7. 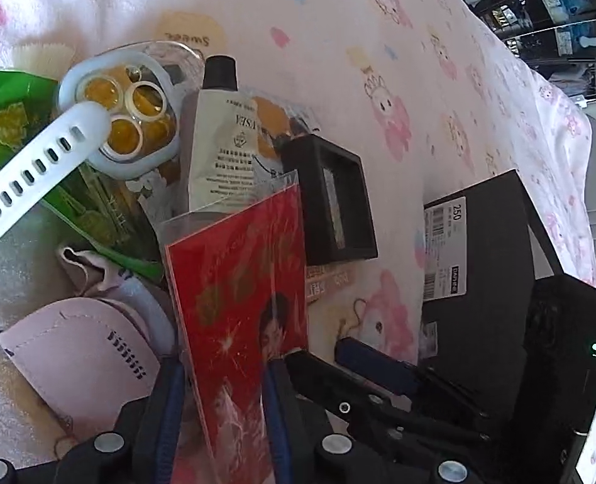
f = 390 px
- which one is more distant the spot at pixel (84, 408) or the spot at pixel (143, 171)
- The spot at pixel (143, 171), I'd say.
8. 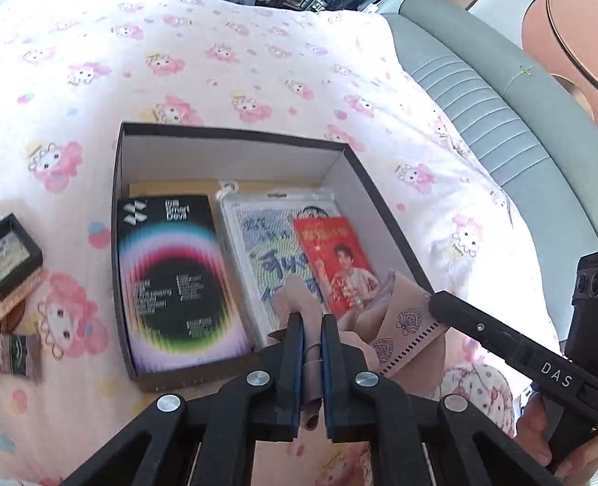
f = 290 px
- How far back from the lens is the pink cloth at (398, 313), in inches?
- Maybe 6.2 in.
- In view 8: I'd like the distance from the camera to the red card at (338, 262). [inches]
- About 13.8 in.
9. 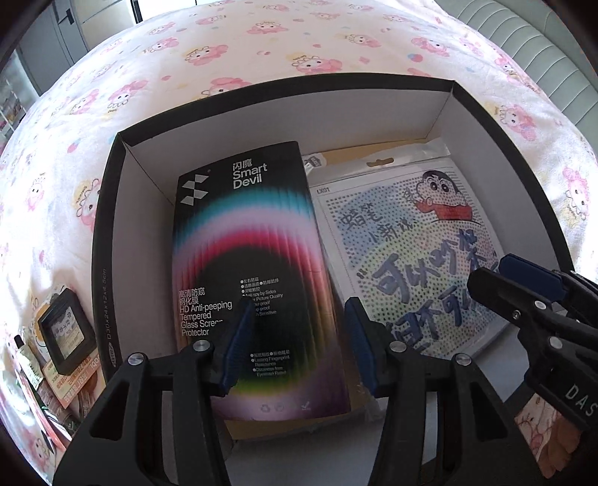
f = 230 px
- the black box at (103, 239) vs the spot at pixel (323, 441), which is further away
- The spot at pixel (323, 441), it's more distant.
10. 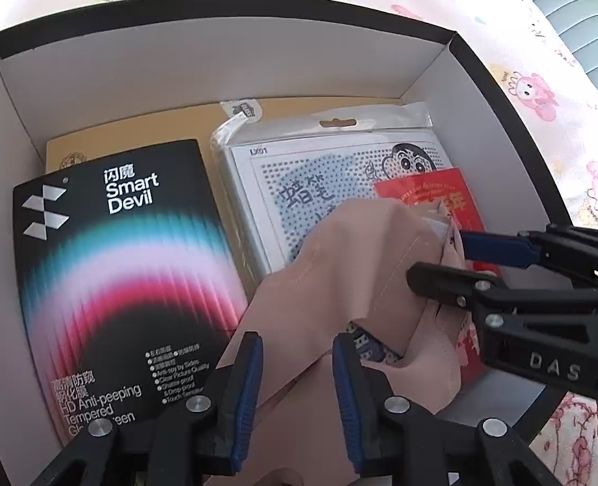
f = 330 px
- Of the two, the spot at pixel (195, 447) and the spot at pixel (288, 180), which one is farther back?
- The spot at pixel (288, 180) is the more distant one.
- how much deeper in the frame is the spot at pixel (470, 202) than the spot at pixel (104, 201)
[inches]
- Something like 3.4 in.
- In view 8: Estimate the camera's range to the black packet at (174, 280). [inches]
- The camera is 9.7 in from the black packet at (174, 280).
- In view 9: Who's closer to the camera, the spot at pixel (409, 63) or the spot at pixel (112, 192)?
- The nearer one is the spot at pixel (112, 192).
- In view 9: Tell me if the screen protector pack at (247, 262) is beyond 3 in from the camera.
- Yes
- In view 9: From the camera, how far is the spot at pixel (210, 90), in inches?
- That's 9.9 in.
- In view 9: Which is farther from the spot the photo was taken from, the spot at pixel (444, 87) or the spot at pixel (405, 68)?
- Farther: the spot at pixel (405, 68)
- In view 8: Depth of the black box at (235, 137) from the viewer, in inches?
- I'd say 12.2 in.
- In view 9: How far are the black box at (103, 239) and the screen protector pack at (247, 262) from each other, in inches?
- Best guess: 3.5 in.
